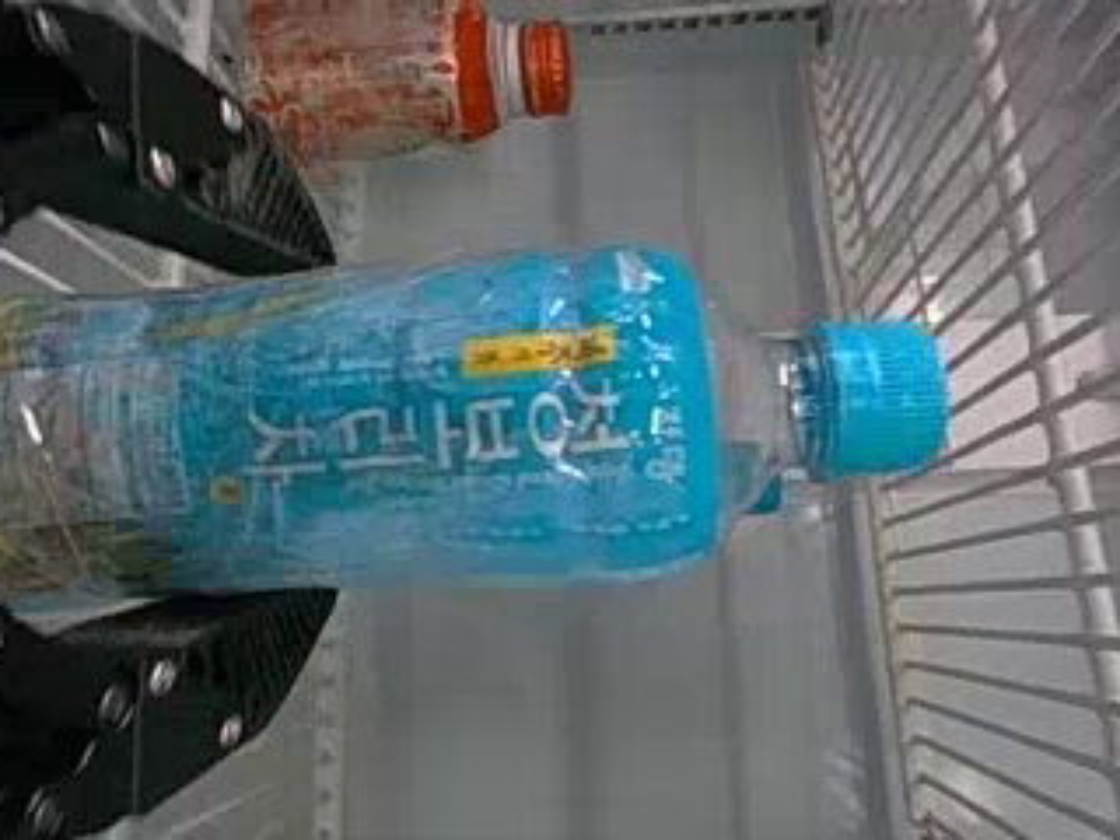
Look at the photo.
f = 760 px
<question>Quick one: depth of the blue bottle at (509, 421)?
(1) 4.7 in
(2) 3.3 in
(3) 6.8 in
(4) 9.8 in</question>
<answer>1</answer>
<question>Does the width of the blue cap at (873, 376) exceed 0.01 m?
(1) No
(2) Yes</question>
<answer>2</answer>
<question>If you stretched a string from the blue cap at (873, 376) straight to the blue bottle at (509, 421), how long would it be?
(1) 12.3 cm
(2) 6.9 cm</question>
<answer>2</answer>
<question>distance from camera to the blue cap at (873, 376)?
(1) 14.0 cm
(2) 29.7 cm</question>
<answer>1</answer>
